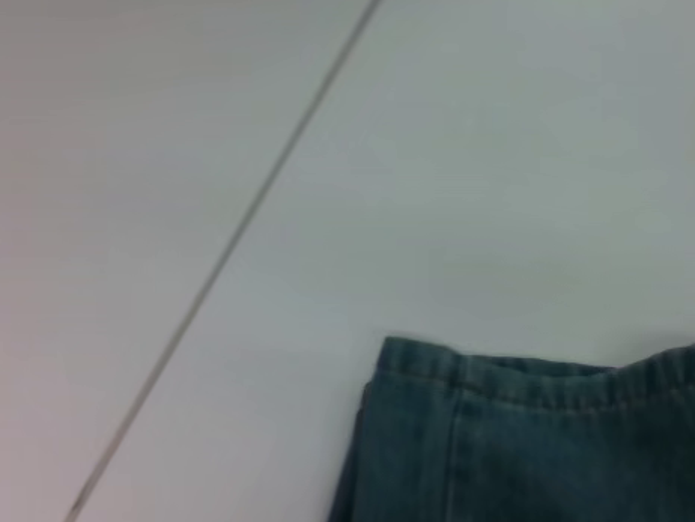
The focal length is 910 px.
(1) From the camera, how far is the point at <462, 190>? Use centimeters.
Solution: 53.0 cm.
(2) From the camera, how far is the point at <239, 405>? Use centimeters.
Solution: 46.8 cm.
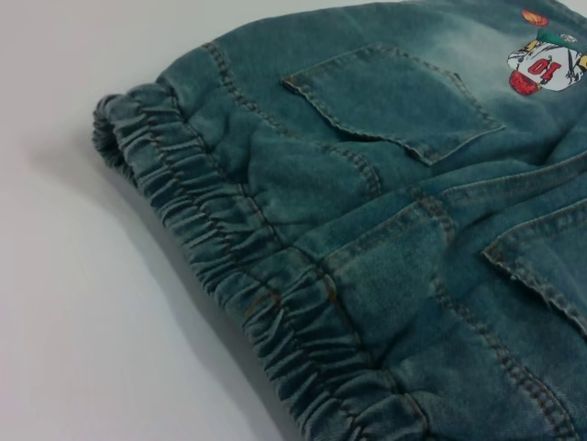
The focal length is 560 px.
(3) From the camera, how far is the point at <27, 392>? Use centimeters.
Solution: 21.0 cm.
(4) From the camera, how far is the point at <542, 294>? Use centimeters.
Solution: 28.1 cm.
